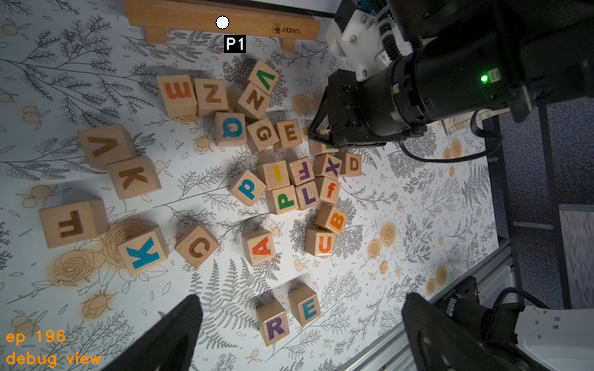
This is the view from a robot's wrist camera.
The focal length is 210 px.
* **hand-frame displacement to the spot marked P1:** left by 0.076 metres, up by 0.128 metres, forward by 0.186 metres
